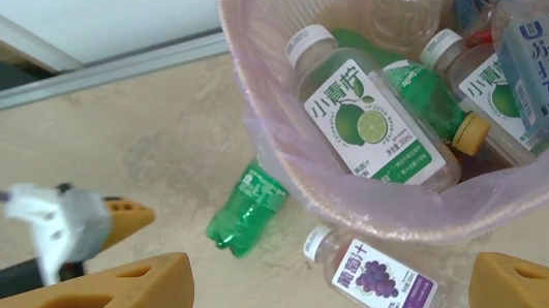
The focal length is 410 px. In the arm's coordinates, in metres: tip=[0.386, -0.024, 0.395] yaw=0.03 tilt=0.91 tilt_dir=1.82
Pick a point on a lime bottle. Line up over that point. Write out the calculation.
Lime bottle: at (371, 122)
Going straight down, the gripper lands at: (429, 295)
Gap right in the image ≈ -0.018 m
Gap up in the image ≈ 0.110 m
Image right, in the arm's axes = (cos(yaw), sin(yaw)) = (cos(0.03), sin(0.03)) = (1.000, 0.030)
Image up, in the arm's axes = (-sin(yaw), cos(yaw)) = (-0.030, 1.000)
Move = gap right * image right + gap up * image up = -0.018 * (1.000, 0.030) + 0.110 * (-0.030, 1.000) = (-0.021, 0.109) m
Goal = tip + move = (0.386, -0.024) + (-0.021, 0.109) = (0.365, 0.085) m
Length of the move = sqrt((-0.021)^2 + 0.109^2) = 0.111 m
Lined up to begin with (within 0.02 m)? 0.111 >= 0.02, so no
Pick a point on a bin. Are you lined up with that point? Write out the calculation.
Bin: at (249, 34)
Going straight down, the gripper lands at: (429, 295)
Gap right in the image ≈ -0.086 m
Gap up in the image ≈ 0.157 m
Image right, in the arm's axes = (cos(yaw), sin(yaw)) = (cos(0.03), sin(0.03)) = (1.000, 0.030)
Image up, in the arm's axes = (-sin(yaw), cos(yaw)) = (-0.030, 1.000)
Move = gap right * image right + gap up * image up = -0.086 * (1.000, 0.030) + 0.157 * (-0.030, 1.000) = (-0.091, 0.154) m
Goal = tip + move = (0.386, -0.024) + (-0.091, 0.154) = (0.295, 0.130) m
Length of the move = sqrt((-0.091)^2 + 0.154^2) = 0.179 m
Lined up (within 0.02 m)? 0.179 >= 0.02, so no
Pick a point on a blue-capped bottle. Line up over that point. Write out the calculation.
Blue-capped bottle: at (548, 55)
Going straight down, the gripper lands at: (429, 295)
Gap right in the image ≈ 0.106 m
Gap up in the image ≈ 0.149 m
Image right, in the arm's axes = (cos(yaw), sin(yaw)) = (cos(0.03), sin(0.03)) = (1.000, 0.030)
Image up, in the arm's axes = (-sin(yaw), cos(yaw)) = (-0.030, 1.000)
Move = gap right * image right + gap up * image up = 0.106 * (1.000, 0.030) + 0.149 * (-0.030, 1.000) = (0.102, 0.152) m
Goal = tip + move = (0.386, -0.024) + (0.102, 0.152) = (0.488, 0.128) m
Length of the move = sqrt(0.102^2 + 0.152^2) = 0.183 m
Lined up to begin with (within 0.02 m)? 0.183 >= 0.02, so no
